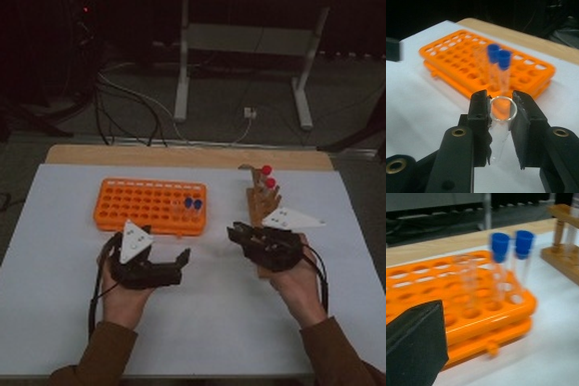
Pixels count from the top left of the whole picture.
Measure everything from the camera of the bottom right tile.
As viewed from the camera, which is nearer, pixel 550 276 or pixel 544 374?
pixel 544 374

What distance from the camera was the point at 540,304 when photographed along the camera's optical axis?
11.66 inches

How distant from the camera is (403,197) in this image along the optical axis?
1.623 m

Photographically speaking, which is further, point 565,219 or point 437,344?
point 565,219

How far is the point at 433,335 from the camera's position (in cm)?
8.4

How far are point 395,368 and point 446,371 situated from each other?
0.558ft

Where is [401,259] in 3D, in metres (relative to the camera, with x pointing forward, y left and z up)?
(0.428, 0.131, 0.049)

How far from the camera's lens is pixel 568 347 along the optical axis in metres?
0.238

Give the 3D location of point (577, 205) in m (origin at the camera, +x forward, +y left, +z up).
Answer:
(0.305, -0.127, 0.114)

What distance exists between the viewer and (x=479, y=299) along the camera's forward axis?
9.10 inches

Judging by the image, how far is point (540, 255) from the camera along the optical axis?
390 millimetres

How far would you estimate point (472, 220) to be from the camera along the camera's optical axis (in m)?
2.138

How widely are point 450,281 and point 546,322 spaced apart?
117mm

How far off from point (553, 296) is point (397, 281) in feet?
0.610

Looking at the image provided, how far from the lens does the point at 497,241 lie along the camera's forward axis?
0.179m

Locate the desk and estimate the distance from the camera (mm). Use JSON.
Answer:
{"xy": [572, 372], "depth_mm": 213}

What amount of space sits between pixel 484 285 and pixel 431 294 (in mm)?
52

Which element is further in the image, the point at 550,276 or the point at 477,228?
the point at 477,228
